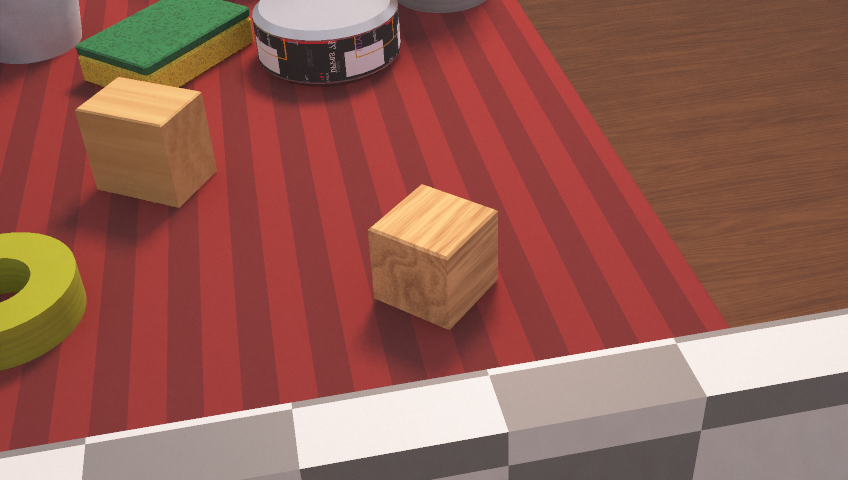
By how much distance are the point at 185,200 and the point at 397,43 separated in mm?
173

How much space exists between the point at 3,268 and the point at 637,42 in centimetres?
176.4

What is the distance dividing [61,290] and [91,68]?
21.4 centimetres

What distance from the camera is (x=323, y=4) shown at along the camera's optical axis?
59.1 cm

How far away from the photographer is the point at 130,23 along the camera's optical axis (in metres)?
0.607

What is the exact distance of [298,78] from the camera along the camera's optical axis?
0.580 metres

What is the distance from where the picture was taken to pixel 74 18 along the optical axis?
2.073 ft

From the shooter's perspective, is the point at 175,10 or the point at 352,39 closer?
the point at 352,39

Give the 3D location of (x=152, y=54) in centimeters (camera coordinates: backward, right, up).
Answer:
(-57.3, -15.2, 10.4)

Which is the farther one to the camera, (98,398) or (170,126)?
(170,126)

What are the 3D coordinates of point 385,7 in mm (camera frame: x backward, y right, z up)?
(-584, -22, 133)

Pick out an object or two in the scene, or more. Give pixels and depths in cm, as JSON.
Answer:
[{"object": "can", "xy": [326, 39], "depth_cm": 56.3}, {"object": "sponge", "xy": [167, 42], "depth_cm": 58.4}]

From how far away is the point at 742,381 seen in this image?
0.766 ft

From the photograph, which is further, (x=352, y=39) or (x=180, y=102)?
(x=352, y=39)

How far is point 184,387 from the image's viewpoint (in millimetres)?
396

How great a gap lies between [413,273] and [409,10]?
30.0cm

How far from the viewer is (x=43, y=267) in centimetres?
43.0

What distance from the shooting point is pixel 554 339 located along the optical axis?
40.9 cm
